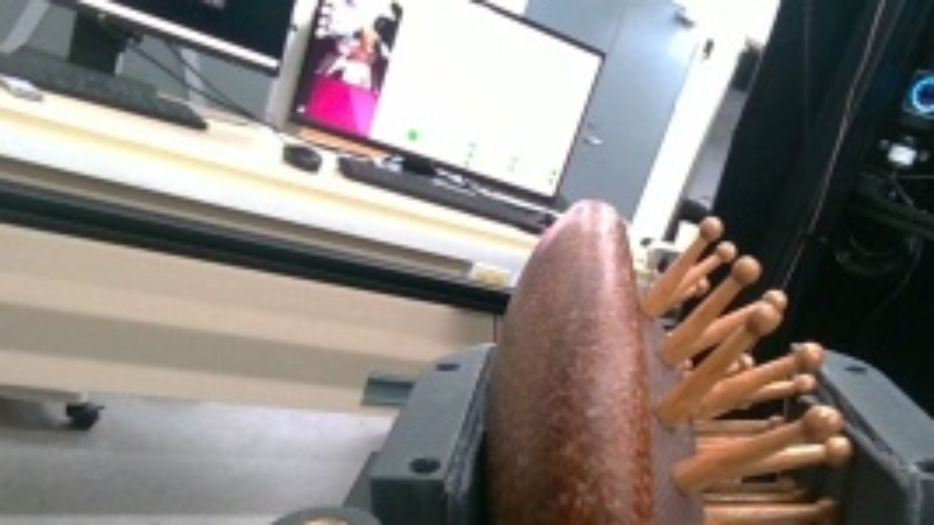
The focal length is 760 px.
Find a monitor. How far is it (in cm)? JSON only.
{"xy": [439, 78], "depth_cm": 159.9}
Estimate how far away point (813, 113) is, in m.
1.307
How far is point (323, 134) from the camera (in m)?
1.554
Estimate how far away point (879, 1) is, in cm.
122.6
